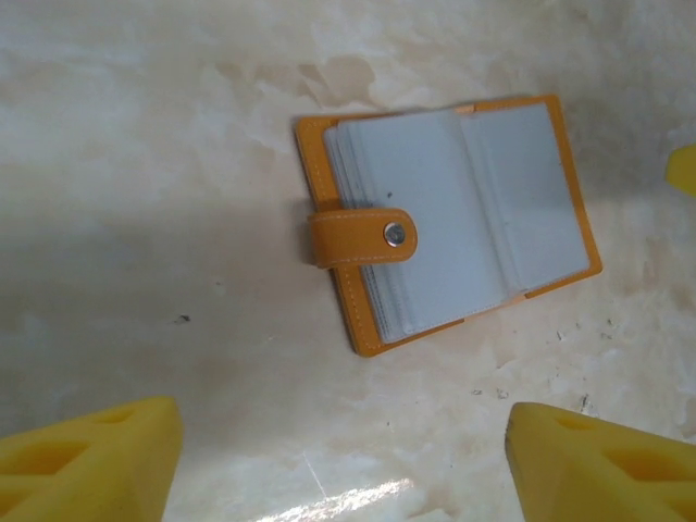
As for point (188,456) and point (534,23), the farther away is point (534,23).
The depth offset of point (568,158) relative to point (421,389) is 51 mm.
The segment joining point (77,269) and point (396,240) has a length of 112 mm.
From the lens, point (396,240) is about 167 mm away.
Point (482,381) and point (188,456) are 133 mm apart.
